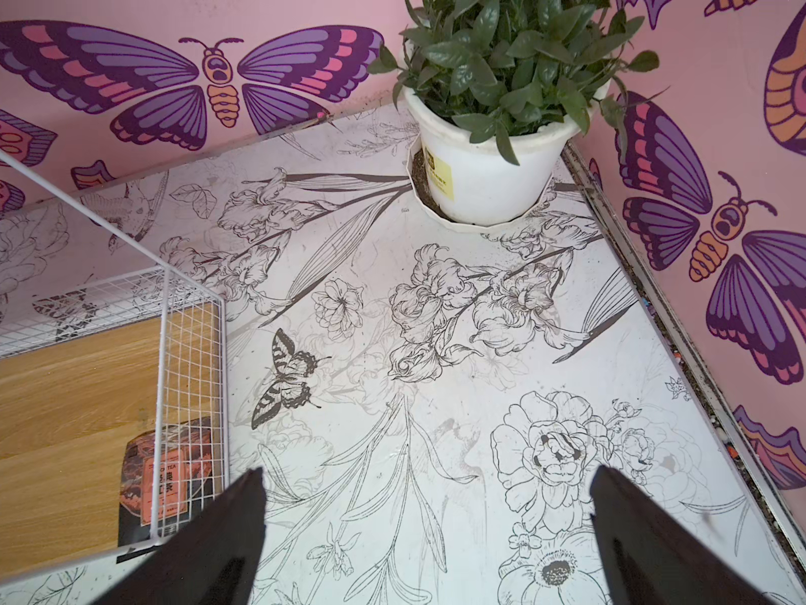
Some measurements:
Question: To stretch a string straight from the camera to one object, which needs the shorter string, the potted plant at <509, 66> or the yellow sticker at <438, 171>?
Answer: The potted plant

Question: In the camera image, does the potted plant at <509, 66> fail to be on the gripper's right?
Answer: No

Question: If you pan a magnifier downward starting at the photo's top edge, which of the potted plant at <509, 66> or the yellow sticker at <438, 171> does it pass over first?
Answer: The potted plant

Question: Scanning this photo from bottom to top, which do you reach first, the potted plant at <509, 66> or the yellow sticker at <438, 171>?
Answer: The yellow sticker

